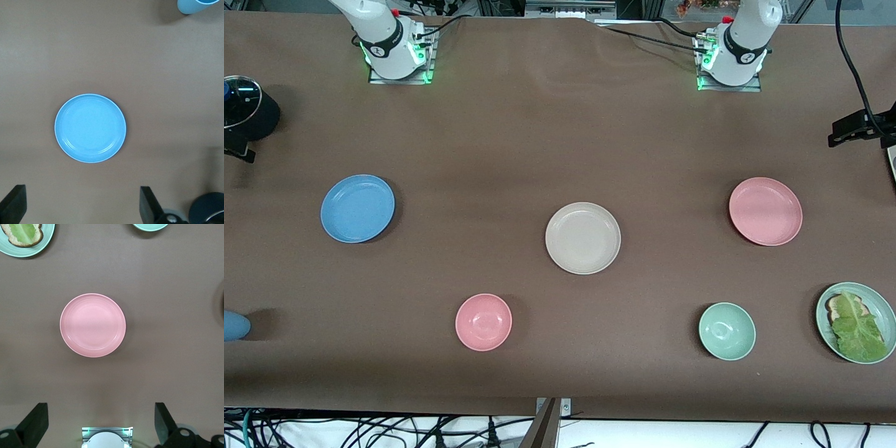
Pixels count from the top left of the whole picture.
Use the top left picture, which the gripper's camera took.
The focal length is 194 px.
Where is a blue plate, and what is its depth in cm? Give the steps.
Pixel: (90, 128)
Edge pixels: (54, 128), (126, 128)
Span in the image = 126 - 54 = 72 px
Actual span ≈ 20.3 cm
Depth = focal length × actual span / span in the image = 194 × 20.3 / 72 = 54.7 cm
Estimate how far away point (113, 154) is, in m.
0.577
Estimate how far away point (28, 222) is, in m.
0.643
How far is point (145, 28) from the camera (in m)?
0.498
